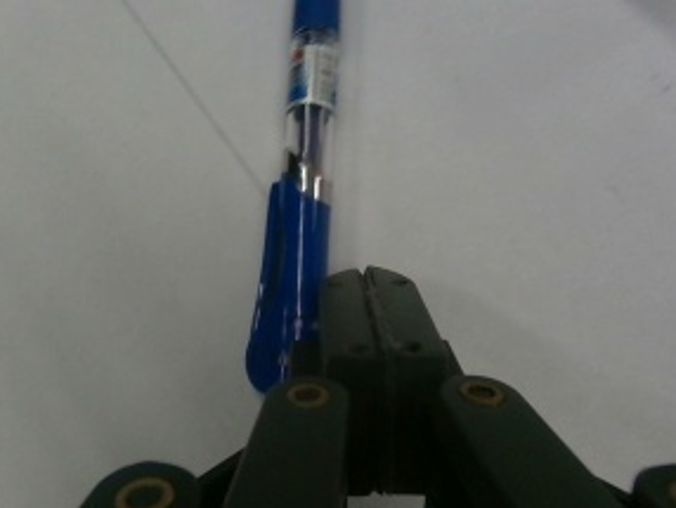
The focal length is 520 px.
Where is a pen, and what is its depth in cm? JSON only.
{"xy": [306, 178], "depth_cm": 12.0}
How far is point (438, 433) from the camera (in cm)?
7.0
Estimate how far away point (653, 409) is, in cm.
10.1
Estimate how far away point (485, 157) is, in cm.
11.8
